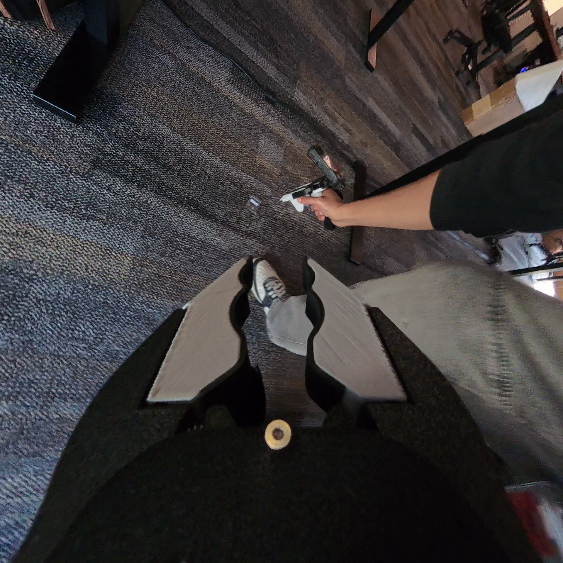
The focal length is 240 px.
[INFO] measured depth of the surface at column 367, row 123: 136.5 centimeters
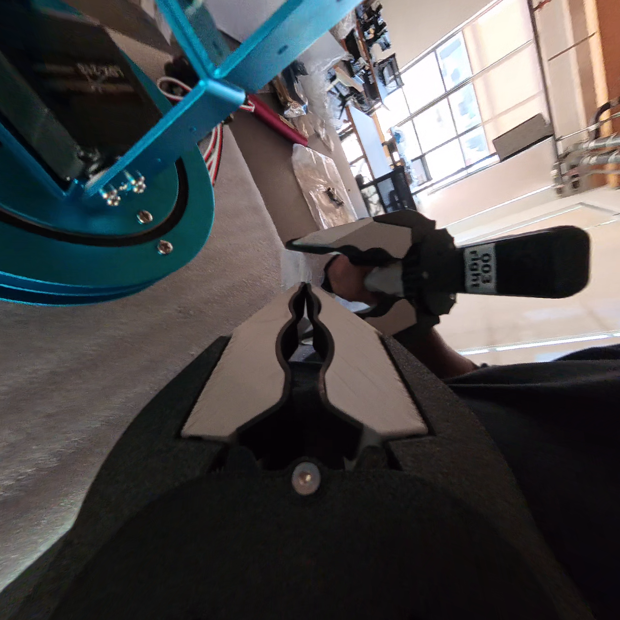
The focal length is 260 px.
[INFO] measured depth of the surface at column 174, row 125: 7.1 centimeters
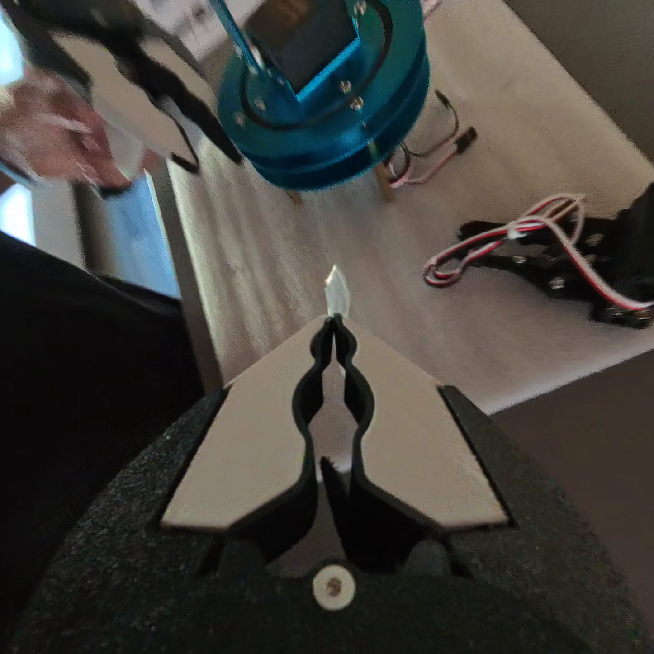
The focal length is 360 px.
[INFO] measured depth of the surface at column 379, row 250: 24.2 centimeters
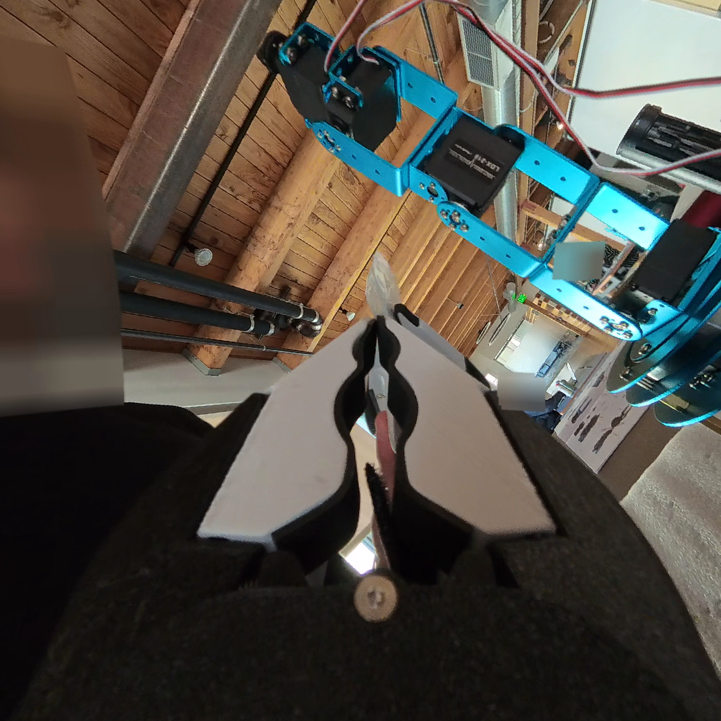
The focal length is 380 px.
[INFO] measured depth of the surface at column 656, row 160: 42.5 centimeters
